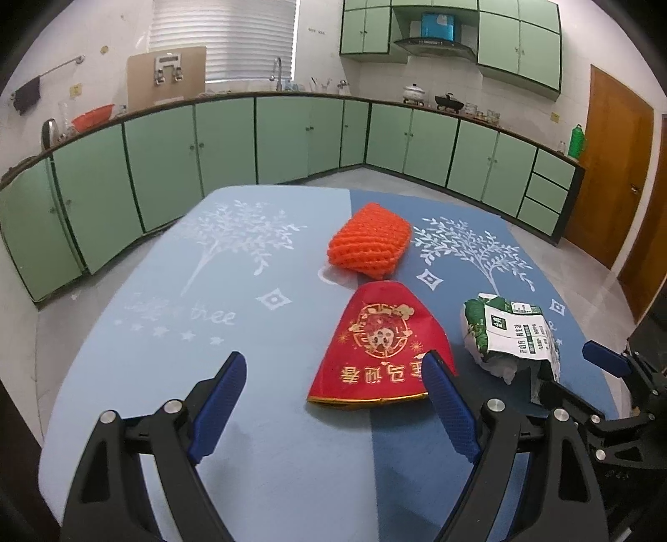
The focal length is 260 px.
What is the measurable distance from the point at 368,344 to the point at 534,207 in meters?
2.291

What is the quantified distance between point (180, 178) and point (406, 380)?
157.8cm

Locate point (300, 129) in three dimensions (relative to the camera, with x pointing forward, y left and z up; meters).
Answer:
(1.688, 0.257, 1.178)

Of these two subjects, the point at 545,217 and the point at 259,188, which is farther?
the point at 545,217

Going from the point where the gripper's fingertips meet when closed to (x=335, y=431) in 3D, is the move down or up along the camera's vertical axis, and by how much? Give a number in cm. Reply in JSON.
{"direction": "down", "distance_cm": 5.7}

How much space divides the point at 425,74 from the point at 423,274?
9.635 ft

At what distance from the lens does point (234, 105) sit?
1.206 metres

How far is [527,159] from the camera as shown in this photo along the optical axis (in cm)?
143.5

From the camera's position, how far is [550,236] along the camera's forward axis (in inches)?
61.94

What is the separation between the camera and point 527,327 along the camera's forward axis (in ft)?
0.493

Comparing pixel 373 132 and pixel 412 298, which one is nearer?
pixel 412 298

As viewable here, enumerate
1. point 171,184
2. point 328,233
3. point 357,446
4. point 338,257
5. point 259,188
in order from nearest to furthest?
point 357,446
point 338,257
point 328,233
point 259,188
point 171,184

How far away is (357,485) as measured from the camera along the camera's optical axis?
0.366ft

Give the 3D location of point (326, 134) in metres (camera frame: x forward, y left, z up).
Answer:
(1.912, 0.063, 1.264)

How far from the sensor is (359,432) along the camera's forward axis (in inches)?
5.45

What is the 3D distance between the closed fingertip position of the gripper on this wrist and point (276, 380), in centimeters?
6.1

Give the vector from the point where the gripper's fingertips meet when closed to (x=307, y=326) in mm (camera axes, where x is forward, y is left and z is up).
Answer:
(75, 22, 0)

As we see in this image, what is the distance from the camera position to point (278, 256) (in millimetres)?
278

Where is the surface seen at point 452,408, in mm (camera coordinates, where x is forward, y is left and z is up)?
(77, -43, -45)

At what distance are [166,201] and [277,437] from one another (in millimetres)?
1548

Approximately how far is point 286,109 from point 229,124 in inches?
18.15

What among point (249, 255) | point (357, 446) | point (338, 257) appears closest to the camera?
point (357, 446)

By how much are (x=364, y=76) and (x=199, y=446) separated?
3.484 meters

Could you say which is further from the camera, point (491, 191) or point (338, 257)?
point (491, 191)

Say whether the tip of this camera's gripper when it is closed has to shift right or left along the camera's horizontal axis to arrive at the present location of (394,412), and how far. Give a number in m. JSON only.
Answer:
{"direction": "right", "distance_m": 0.040}

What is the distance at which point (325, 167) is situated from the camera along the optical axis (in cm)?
210.8

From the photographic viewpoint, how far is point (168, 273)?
0.243 meters
